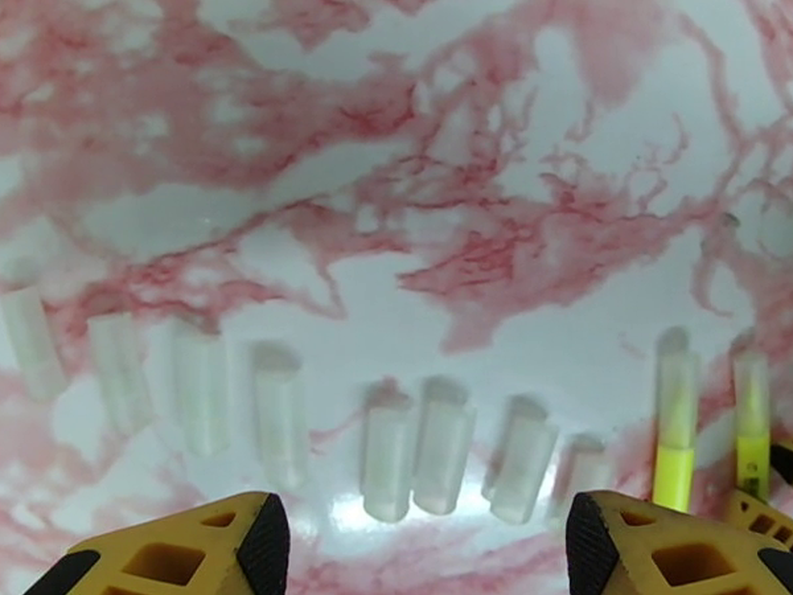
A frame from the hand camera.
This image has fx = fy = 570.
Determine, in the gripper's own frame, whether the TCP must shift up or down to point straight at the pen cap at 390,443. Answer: down
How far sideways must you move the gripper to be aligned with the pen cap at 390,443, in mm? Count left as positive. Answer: +15
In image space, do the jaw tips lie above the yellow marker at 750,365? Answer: No.
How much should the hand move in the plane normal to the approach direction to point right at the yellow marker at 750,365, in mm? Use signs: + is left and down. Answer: -133, +54
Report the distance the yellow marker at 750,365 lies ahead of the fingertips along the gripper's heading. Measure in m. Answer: 0.099
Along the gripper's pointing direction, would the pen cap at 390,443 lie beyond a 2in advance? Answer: Yes.
